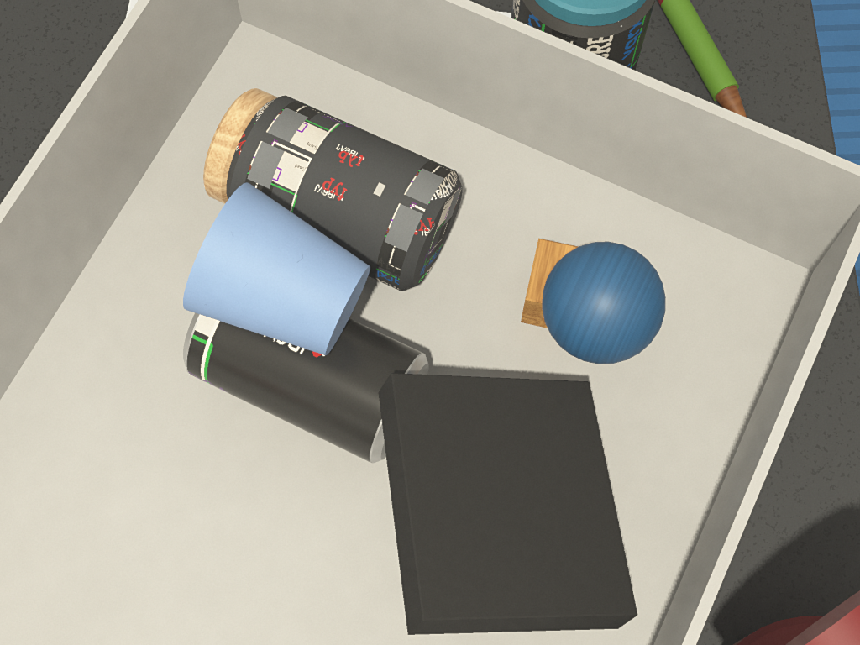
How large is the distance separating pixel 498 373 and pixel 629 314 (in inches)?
4.51

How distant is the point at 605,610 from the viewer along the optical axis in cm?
64.7

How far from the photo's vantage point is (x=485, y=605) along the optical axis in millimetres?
627

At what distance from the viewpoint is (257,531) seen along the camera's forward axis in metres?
0.736

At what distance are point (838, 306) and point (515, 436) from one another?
23.5 centimetres

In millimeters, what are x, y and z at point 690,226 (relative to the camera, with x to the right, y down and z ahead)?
(157, -58, 803)

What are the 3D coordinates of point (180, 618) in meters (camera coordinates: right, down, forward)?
(-0.134, 0.160, 0.720)

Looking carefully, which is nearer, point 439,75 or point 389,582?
point 389,582

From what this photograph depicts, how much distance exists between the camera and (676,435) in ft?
2.483

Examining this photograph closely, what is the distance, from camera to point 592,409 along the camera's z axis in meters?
0.705

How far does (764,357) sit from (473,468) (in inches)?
8.34

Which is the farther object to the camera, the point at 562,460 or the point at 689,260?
the point at 689,260

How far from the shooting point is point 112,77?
718mm

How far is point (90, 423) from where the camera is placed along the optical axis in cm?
75.8

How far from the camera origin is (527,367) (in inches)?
30.34

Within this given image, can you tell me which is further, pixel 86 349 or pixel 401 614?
pixel 86 349

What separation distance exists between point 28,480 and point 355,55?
1.048 ft
